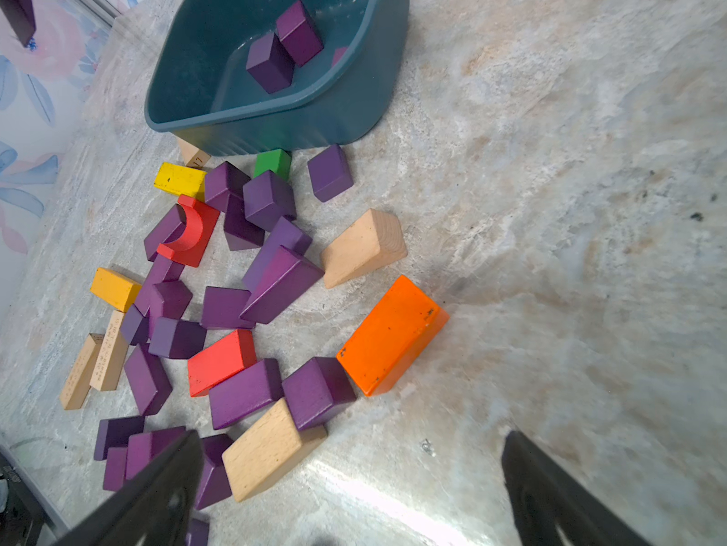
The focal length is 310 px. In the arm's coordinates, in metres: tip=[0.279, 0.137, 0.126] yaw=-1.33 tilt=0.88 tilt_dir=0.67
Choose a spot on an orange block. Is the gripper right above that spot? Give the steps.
Orange block: at (404, 321)
Where the gripper would land: (441, 415)
Gap right in the picture ≈ -0.012 m
Gap up in the picture ≈ 0.050 m
Picture right, in the arm's axes = (cos(yaw), sin(yaw)) = (cos(-1.33), sin(-1.33)) = (0.238, -0.971)
Picture up, in the arm's axes = (-sin(yaw), cos(yaw)) = (0.971, 0.238)
Move = gap right × picture right + gap up × picture up = -0.012 × (0.238, -0.971) + 0.050 × (0.971, 0.238) = (0.046, 0.024) m
New position = tip + move = (0.279, 0.137) + (0.046, 0.024) = (0.325, 0.161) m
Length of the move = √(0.046² + 0.024²) = 0.052 m
Lined up (within 0.02 m)? 0.052 ≥ 0.02, so no
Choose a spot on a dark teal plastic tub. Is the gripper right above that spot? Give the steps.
Dark teal plastic tub: at (301, 116)
Where the gripper would land: (441, 415)
Gap right in the picture ≈ -0.069 m
Gap up in the picture ≈ 0.185 m
Picture right, in the arm's axes = (cos(yaw), sin(yaw)) = (cos(-1.33), sin(-1.33)) = (0.238, -0.971)
Picture up, in the arm's axes = (-sin(yaw), cos(yaw)) = (0.971, 0.238)
Move = gap right × picture right + gap up × picture up = -0.069 × (0.238, -0.971) + 0.185 × (0.971, 0.238) = (0.163, 0.111) m
New position = tip + move = (0.279, 0.137) + (0.163, 0.111) = (0.442, 0.248) m
Length of the move = √(0.163² + 0.111²) = 0.197 m
Lined up (within 0.02 m)? 0.197 ≥ 0.02, so no
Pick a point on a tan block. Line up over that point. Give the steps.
Tan block: at (368, 247)
Where the gripper would land: (441, 415)
Gap right in the picture ≈ -0.038 m
Gap up in the picture ≈ 0.102 m
Picture right, in the arm's axes = (cos(yaw), sin(yaw)) = (cos(-1.33), sin(-1.33)) = (0.238, -0.971)
Picture up, in the arm's axes = (-sin(yaw), cos(yaw)) = (0.971, 0.238)
Move = gap right × picture right + gap up × picture up = -0.038 × (0.238, -0.971) + 0.102 × (0.971, 0.238) = (0.090, 0.061) m
New position = tip + move = (0.279, 0.137) + (0.090, 0.061) = (0.369, 0.198) m
Length of the move = √(0.090² + 0.061²) = 0.109 m
Lined up to begin with (within 0.02 m)? 0.109 ≥ 0.02, so no
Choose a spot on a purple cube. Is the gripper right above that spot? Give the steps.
Purple cube: at (250, 391)
Where the gripper would land: (441, 415)
Gap right in the picture ≈ -0.146 m
Gap up in the picture ≈ 0.011 m
Picture right, in the arm's axes = (cos(yaw), sin(yaw)) = (cos(-1.33), sin(-1.33)) = (0.238, -0.971)
Picture up, in the arm's axes = (-sin(yaw), cos(yaw)) = (0.971, 0.238)
Move = gap right × picture right + gap up × picture up = -0.146 × (0.238, -0.971) + 0.011 × (0.971, 0.238) = (-0.024, 0.144) m
New position = tip + move = (0.279, 0.137) + (-0.024, 0.144) = (0.255, 0.281) m
Length of the move = √((-0.024)² + 0.144²) = 0.146 m
Lined up (within 0.02 m)? 0.146 ≥ 0.02, so no
